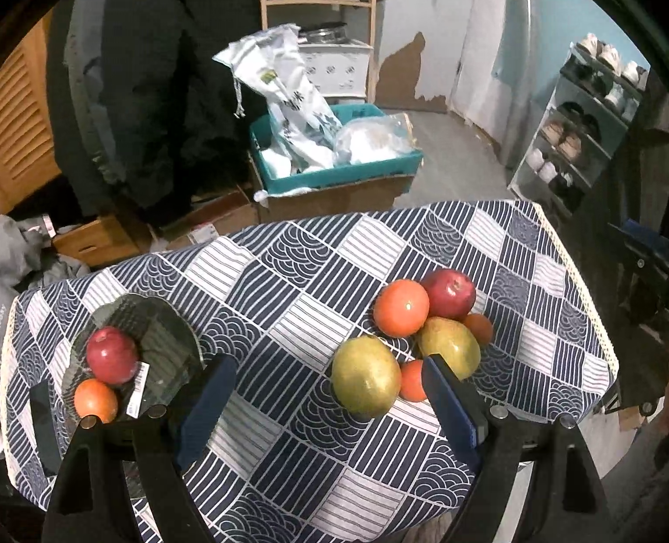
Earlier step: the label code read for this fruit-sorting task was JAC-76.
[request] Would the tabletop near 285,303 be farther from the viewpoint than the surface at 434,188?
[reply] no
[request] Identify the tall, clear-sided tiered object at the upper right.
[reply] It is a shoe rack with several pairs of shoes on it.
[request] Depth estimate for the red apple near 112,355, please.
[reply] 21.5 centimeters
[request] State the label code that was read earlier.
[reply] It was JAC-76.
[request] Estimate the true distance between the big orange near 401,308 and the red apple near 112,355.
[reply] 32.9 centimeters
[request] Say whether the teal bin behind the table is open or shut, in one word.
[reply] Open
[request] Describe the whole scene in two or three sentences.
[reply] A table covered with a blue and white patterned cloth holds a pile of fruit on the right and a dark glass bowl with more fruit on the left. Two dark gripper arms reach in from the bottom of the view. Behind the table are hanging dark clothes, a teal bin holding plastic bags, and a rack of shoes.
